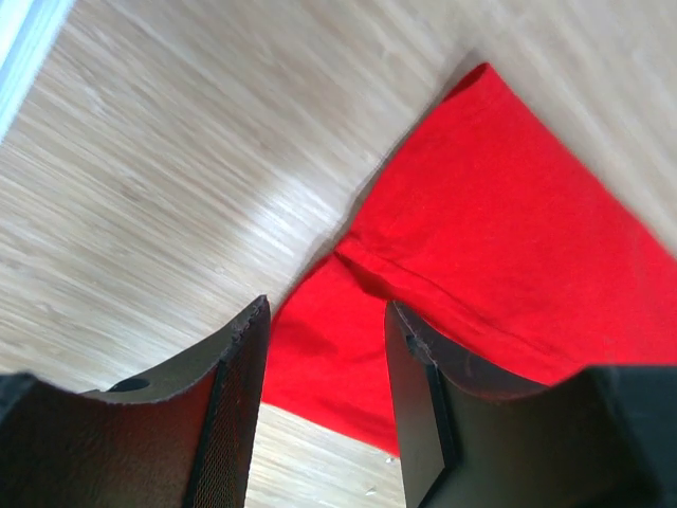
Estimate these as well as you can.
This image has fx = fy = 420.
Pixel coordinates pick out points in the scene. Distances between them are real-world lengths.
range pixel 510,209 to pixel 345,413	18.4 centimetres
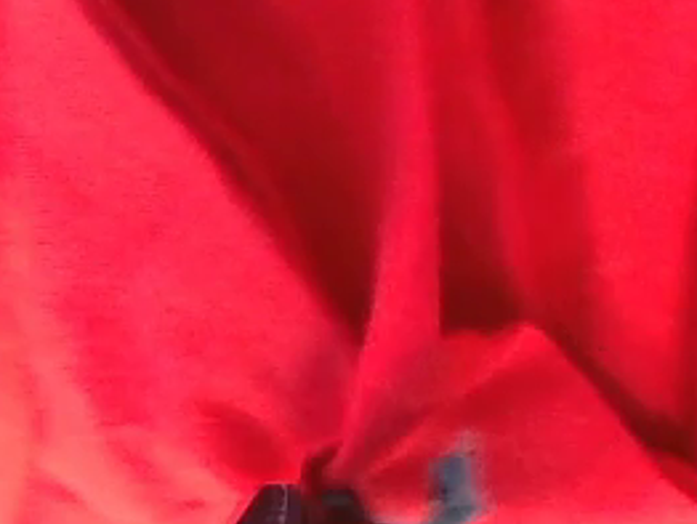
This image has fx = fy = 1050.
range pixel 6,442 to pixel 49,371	2.2 centimetres
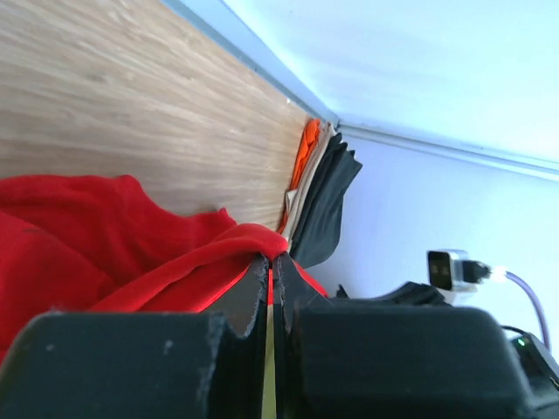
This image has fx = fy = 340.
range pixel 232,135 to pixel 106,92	13.9 centimetres
